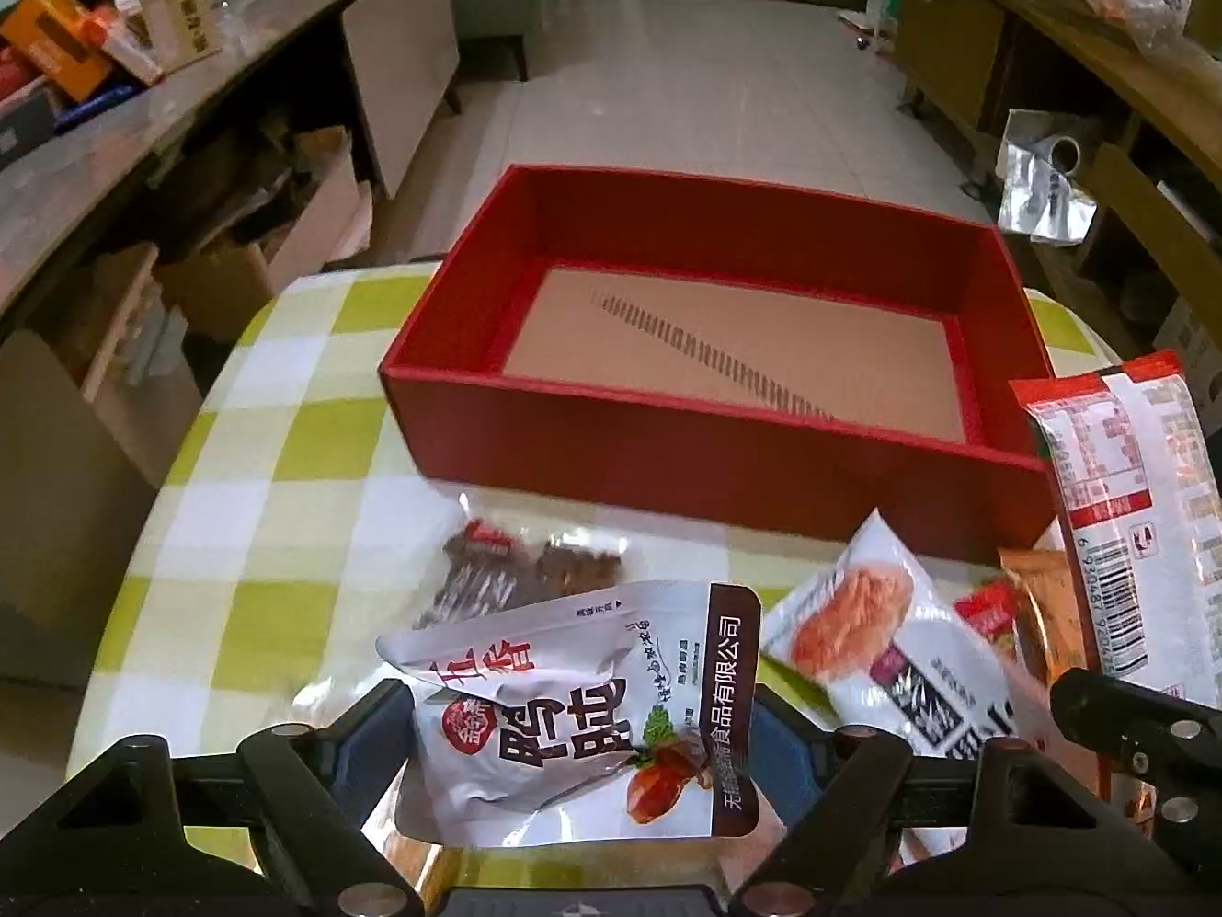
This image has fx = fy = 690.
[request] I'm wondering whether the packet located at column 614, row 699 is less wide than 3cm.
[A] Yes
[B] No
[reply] [B] No
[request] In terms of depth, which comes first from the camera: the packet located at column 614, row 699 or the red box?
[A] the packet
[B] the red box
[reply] [A] the packet
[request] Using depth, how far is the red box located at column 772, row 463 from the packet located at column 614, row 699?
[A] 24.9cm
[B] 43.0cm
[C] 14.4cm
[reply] [C] 14.4cm
